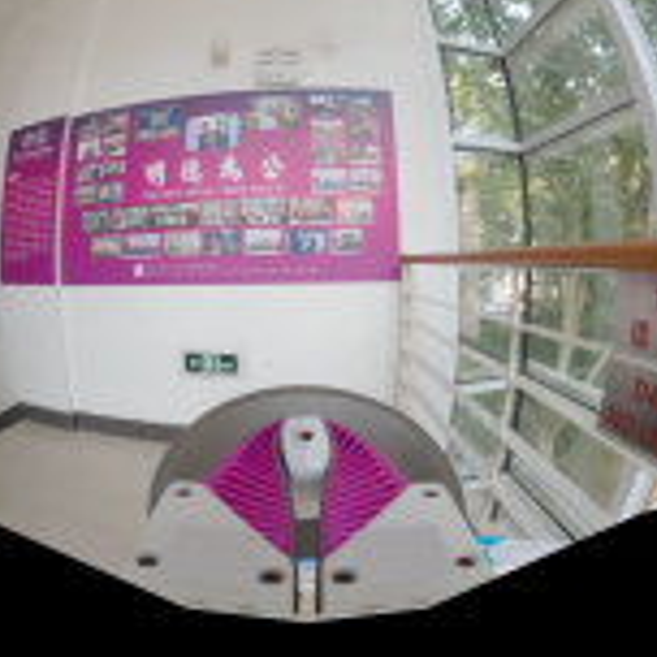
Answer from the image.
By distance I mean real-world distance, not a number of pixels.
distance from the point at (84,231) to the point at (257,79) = 1.5 m
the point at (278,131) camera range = 2.0 m
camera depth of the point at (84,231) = 2.0 m
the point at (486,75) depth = 2.1 m
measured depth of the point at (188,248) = 2.1 m
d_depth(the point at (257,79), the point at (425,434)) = 0.9 m
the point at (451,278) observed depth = 2.2 m
